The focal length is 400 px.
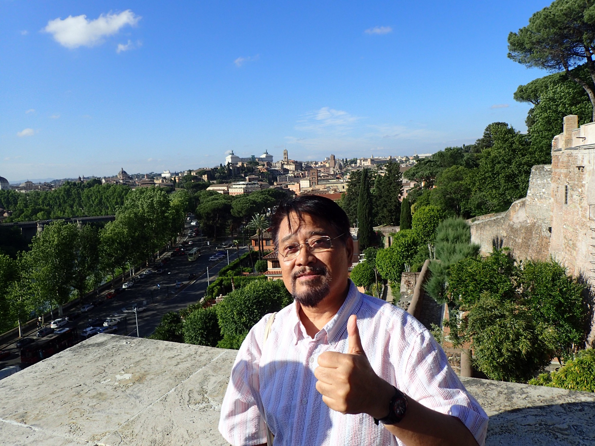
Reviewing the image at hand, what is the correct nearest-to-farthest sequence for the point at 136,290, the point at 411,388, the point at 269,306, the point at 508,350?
the point at 411,388 < the point at 508,350 < the point at 269,306 < the point at 136,290

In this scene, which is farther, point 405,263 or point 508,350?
point 405,263

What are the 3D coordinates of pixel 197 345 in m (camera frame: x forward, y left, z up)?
(2.04, 0.51, -0.63)

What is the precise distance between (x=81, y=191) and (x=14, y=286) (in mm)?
51307

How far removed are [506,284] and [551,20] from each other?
8804 mm

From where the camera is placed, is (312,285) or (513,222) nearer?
(312,285)

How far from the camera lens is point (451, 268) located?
314 inches

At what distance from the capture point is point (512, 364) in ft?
17.9

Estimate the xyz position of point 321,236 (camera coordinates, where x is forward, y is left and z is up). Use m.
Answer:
(1.25, -0.08, -0.04)

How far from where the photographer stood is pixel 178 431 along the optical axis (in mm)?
1400

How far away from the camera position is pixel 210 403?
156cm

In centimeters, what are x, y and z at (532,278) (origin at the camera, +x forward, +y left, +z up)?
(646, -382, -90)

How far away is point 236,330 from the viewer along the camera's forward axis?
13148 millimetres

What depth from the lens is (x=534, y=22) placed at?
1181 centimetres

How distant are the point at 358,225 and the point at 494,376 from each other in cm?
2002

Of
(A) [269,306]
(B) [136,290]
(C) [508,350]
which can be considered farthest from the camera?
(B) [136,290]

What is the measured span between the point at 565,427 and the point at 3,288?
19719 millimetres

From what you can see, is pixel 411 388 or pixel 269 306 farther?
pixel 269 306

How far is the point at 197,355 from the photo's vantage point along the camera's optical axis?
2.02 m

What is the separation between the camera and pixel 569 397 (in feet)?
4.83

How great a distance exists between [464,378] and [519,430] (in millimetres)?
425

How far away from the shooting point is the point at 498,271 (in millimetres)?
7234

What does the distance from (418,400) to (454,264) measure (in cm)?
792
